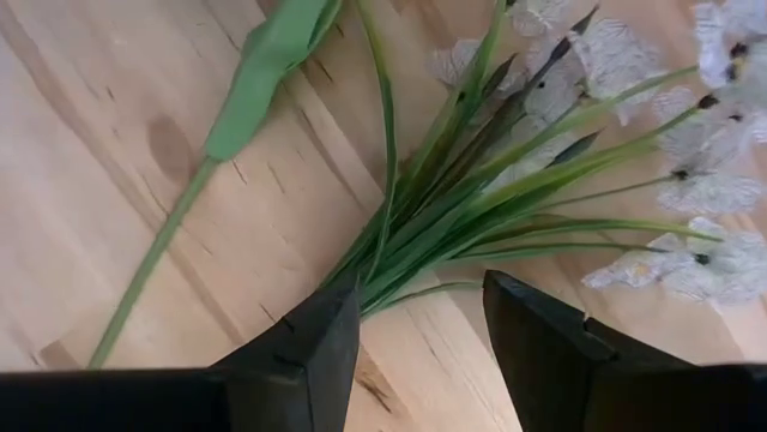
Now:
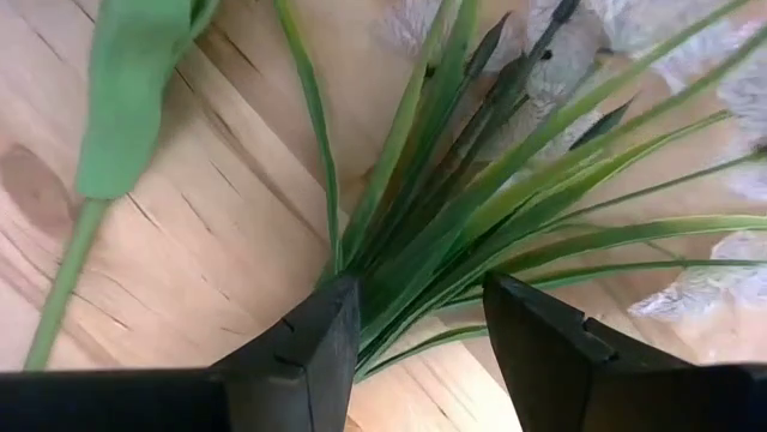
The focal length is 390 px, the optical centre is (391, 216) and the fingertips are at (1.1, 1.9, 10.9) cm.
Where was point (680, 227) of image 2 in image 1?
[621, 224]
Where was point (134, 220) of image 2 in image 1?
[232, 177]
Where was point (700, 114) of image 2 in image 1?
[640, 146]
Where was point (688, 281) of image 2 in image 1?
[626, 262]
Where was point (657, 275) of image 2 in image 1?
[600, 254]
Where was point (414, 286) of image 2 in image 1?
[422, 248]
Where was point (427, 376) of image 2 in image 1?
[422, 319]
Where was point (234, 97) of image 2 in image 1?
[317, 103]
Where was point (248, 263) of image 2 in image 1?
[307, 218]
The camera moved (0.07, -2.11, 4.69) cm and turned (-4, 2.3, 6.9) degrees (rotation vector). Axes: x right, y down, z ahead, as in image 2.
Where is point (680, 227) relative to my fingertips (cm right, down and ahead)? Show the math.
Match in image 1: (621, 224)
Lens distortion: small
Without the rotation = (621, 224) rotated by (4, -2.3, -6.9) degrees = (599, 171)
Disparity in x = 599 − 680 = -81 px
Pixels from centre = 599 − 391 = 208 px
Depth = (focal length × move right − pixels from centre × move ahead) ÷ disparity = (390 × 0.07 − 208 × 4.69) ÷ (-81) = (27.3 − 975.52) ÷ (-81) = -948.22 ÷ (-81) = 11.7 cm
Right of the camera = (x − centre x) × depth ÷ focal length = (680 − 391) × 11.7 ÷ 390 = 8.7 cm
Down from the camera = (y − centre y) × depth ÷ focal length = (227 − 216) × 11.7 ÷ 390 = 0.3 cm
From the fingertips = (right, down, depth) − fingertips = (8.7, 0.3, 11.7) − (1.1, 1.9, 10.9) = (7.6, -1.6, 0.8) cm
Between the fingers? no
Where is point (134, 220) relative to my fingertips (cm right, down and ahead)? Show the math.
Match in image 1: (232, 177)
Lens distortion: small
Without the rotation = (232, 177) rotated by (4, -2.3, -6.9) degrees = (207, 169)
Disparity in x = 207 − 134 = 73 px
Pixels from centre = 207 − 391 = -184 px
Depth = (focal length × move right − pixels from centre × move ahead) ÷ disparity = (390 × 0.07 − (-184) × 4.69) ÷ 73 = (27.3 − (-862.96)) ÷ 73 = 890.26 ÷ 73 = 12.2 cm
Right of the camera = (x − centre x) × depth ÷ focal length = (134 − 391) × 12.2 ÷ 390 = -8.0 cm
Down from the camera = (y − centre y) × depth ÷ focal length = (220 − 216) × 12.2 ÷ 390 = 0.1 cm
From the fingertips = (right, down, depth) − fingertips = (-8.0, 0.1, 12.2) − (1.1, 1.9, 10.9) = (-9.1, -1.8, 1.3) cm
Between the fingers? no
